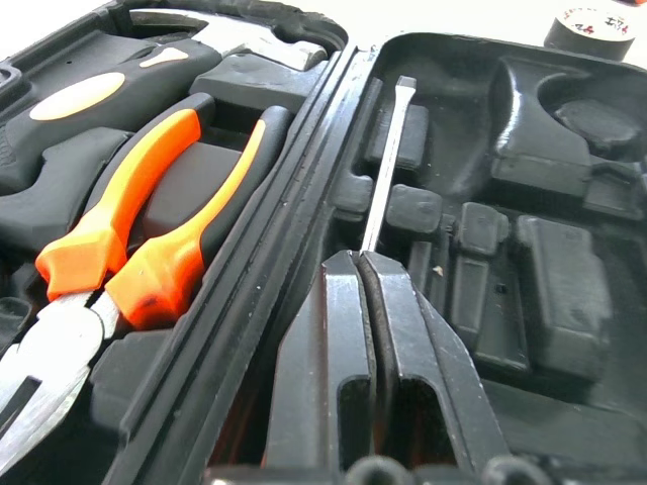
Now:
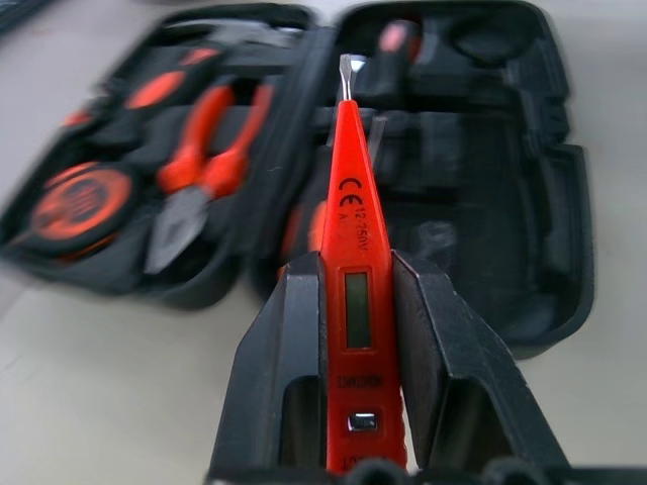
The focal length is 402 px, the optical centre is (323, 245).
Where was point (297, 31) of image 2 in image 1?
[320, 51]
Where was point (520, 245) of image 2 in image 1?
out of view
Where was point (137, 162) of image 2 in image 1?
[8, 221]
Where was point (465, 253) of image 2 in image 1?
out of view
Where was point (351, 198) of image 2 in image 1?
moved
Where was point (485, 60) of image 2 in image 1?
[602, 143]
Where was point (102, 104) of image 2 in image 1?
out of view
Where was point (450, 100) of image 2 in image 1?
[558, 199]
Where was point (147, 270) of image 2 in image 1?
out of view
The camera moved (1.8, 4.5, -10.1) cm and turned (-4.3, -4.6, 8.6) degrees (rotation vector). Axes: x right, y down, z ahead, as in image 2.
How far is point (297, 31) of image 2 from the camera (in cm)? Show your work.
In image 1: (320, 51)
Lens distortion: small
Corrected for the turn = (320, 51) rotated by (4.3, 4.6, -8.6) degrees = (320, 13)
Shift in x = 320 - 297 = 23 px
Pixels from centre = 320 - 323 = -3 px
Depth = (focal length * move right - pixels from centre * move ahead) / shift = (402 * 1.8 - (-3) * (-10.1)) / 23 = (723.6 - 30.3) / 23 = 693.3 / 23 = 30.1 cm
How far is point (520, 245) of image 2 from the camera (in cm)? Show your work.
In image 1: out of view, so can't triangulate
Depth ~ 18.1 cm
